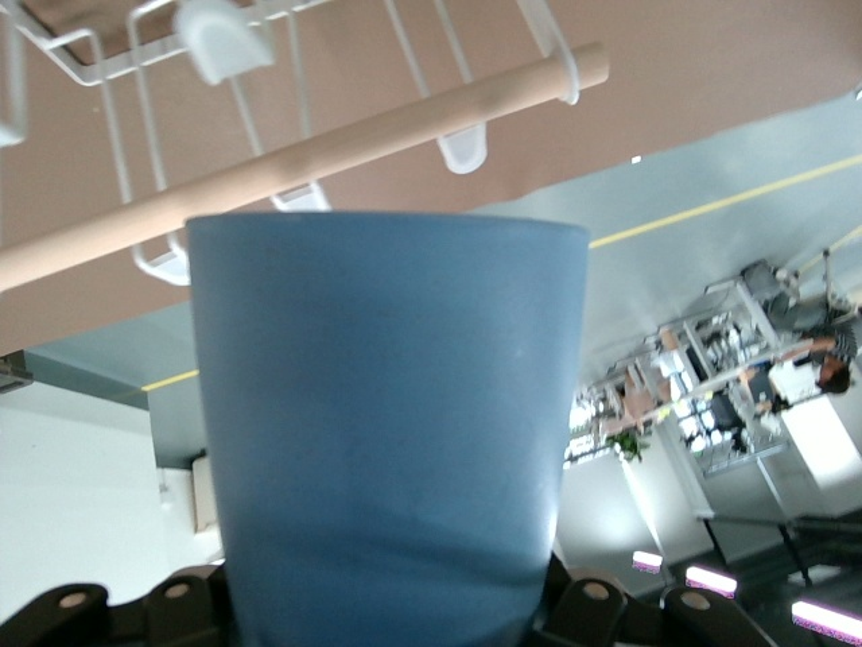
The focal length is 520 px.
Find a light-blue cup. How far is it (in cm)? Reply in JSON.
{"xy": [387, 419], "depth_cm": 7.9}
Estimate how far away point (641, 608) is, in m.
0.109
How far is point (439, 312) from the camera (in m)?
0.075
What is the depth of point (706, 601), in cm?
10.2
